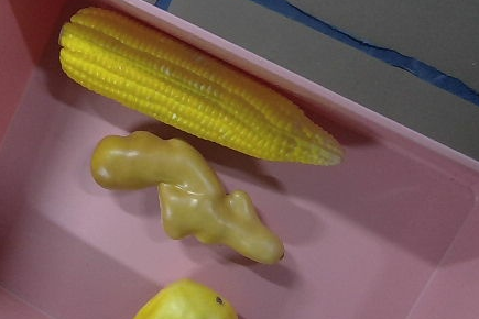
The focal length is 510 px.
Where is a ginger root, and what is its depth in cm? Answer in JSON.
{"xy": [185, 198], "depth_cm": 32.3}
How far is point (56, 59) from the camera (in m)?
0.36
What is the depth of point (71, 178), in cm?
36.4
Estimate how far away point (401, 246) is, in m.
0.33
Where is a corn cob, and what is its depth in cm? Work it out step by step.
Pixel: (191, 87)
Opposite edges: (61, 32), (340, 158)
Span in the image = √((340 − 61)² + (158 − 32)²) = 306 px
Actual span ≈ 18.5 cm
Distance from the camera = focal length × actual span ÷ span in the image = 510 × 18.5 ÷ 306 = 30.8 cm
